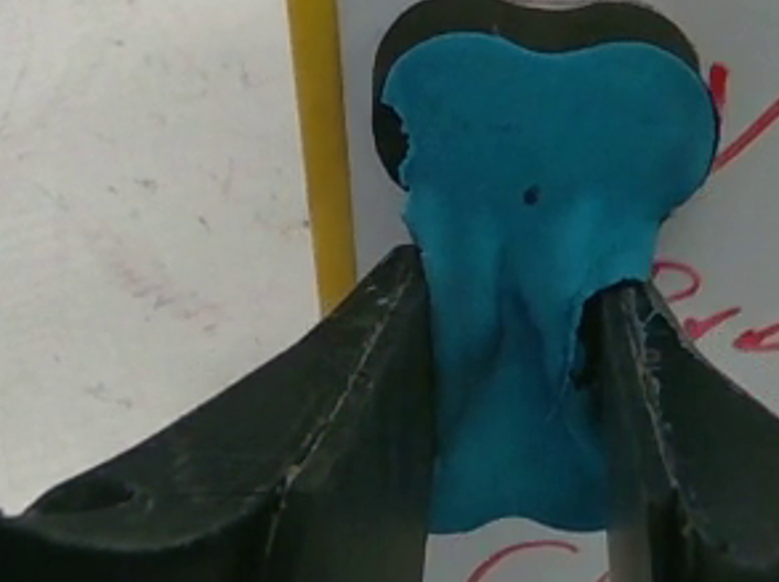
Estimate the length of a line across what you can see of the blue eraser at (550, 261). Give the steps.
Physical span ≈ 6.6 cm
Endpoints: (542, 9), (560, 529)
Span in the image = sqrt((560 - 542)^2 + (529 - 9)^2) = 520 px
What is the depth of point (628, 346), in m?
0.11
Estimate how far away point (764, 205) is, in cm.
15.5
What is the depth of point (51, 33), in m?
0.29
